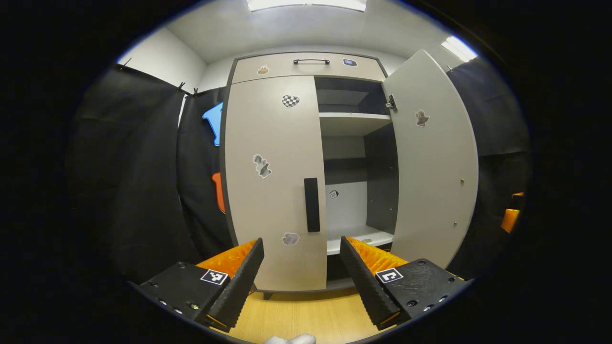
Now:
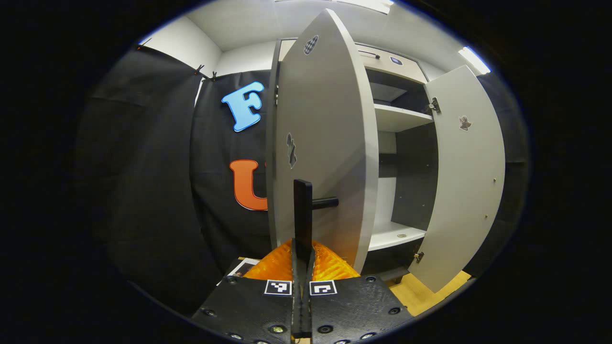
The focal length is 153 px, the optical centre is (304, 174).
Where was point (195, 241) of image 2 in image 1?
[186, 246]
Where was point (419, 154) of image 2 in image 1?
[383, 157]
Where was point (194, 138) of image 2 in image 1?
[180, 153]
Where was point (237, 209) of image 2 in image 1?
[221, 217]
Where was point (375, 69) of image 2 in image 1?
[325, 76]
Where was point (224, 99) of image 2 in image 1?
[204, 115]
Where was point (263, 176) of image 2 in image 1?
hidden
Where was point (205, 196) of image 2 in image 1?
[193, 205]
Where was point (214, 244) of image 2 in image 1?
[204, 250]
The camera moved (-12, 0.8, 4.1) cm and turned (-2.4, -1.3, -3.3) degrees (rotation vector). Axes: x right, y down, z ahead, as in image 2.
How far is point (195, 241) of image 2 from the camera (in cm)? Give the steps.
Same point in image 1: (186, 246)
Lens distortion: too large to triangulate
Estimated depth: about 61.9 cm
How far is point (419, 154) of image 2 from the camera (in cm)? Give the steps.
Same point in image 1: (383, 157)
Lens distortion: too large to triangulate
Estimated depth: about 44.1 cm
